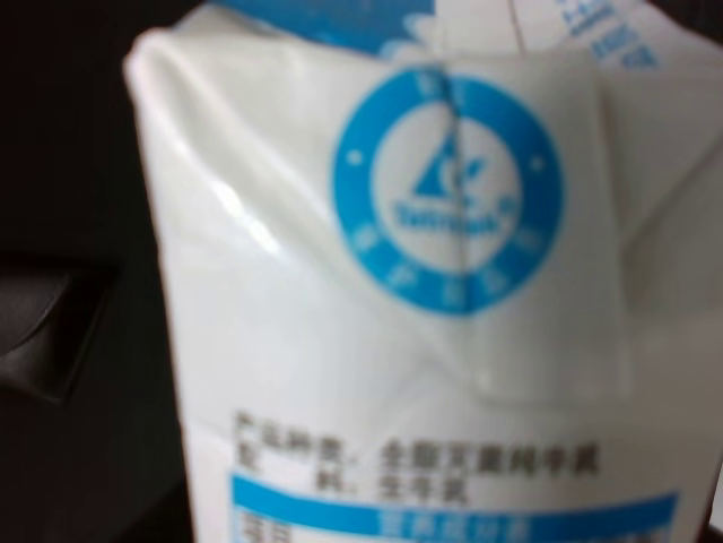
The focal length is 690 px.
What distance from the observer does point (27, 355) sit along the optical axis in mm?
364

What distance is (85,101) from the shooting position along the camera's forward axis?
0.419 meters

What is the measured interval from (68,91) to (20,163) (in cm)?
5.2

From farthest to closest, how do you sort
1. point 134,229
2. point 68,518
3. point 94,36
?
1. point 94,36
2. point 134,229
3. point 68,518

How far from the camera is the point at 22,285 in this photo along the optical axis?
36.6 cm

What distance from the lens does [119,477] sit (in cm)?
36.5

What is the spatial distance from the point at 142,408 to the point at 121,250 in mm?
91

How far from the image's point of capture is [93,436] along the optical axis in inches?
14.62

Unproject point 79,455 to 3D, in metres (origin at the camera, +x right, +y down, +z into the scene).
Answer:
(-0.149, 0.099, 0.369)

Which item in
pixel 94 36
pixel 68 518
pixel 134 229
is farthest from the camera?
pixel 94 36

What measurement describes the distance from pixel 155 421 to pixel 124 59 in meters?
0.219

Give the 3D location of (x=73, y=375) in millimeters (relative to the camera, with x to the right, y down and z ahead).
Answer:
(-156, 58, 378)

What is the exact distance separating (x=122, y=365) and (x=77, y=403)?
30 mm

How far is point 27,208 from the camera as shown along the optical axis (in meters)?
0.403

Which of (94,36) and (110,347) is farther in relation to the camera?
(94,36)

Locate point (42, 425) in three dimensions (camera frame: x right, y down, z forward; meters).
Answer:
(-0.171, 0.085, 0.373)

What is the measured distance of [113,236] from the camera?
39.7 cm

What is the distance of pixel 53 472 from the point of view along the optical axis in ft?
1.203

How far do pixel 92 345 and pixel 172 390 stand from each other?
0.171ft

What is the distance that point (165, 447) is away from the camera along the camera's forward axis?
370mm

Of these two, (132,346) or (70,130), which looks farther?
(70,130)

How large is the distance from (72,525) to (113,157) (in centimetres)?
20.4
